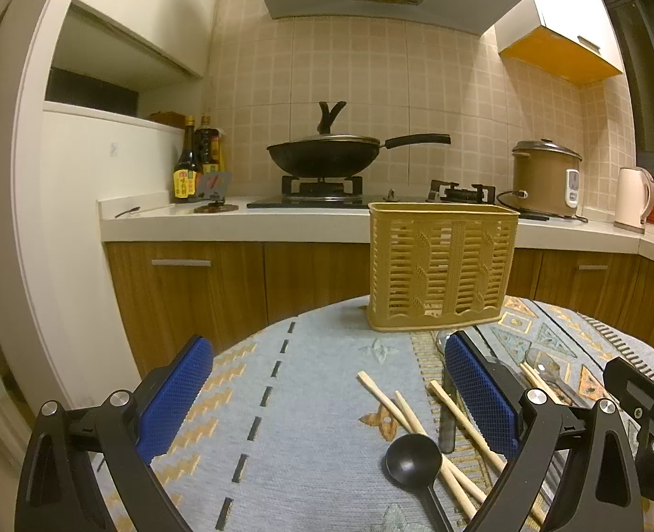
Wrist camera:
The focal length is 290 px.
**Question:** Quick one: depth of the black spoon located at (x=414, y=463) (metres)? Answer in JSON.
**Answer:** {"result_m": 0.149}

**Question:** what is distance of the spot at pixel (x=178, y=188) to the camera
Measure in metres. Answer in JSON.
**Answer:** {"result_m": 0.762}

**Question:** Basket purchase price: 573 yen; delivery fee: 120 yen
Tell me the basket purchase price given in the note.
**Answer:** The basket purchase price is 573 yen.

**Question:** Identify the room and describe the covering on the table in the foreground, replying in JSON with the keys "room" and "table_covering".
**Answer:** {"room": "kitchen", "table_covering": "light blue-grey patterned cloth"}

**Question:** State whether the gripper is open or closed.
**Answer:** The gripper is open, with its two blue-padded fingers spread wide apart.

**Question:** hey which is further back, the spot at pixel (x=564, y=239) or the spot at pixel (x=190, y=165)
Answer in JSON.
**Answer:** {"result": "spot at pixel (x=190, y=165)"}

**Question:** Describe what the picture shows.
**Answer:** A gripper with blue pads reaches over a patterned tablecloth holding a yellowish-tan plastic basket, wooden sticks, a black spoon and other utensils, with a kitchen counter, a covered wok on a stove and a rice cooker behind.

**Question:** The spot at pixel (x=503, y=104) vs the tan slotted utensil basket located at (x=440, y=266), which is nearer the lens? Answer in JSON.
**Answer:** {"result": "tan slotted utensil basket located at (x=440, y=266)"}

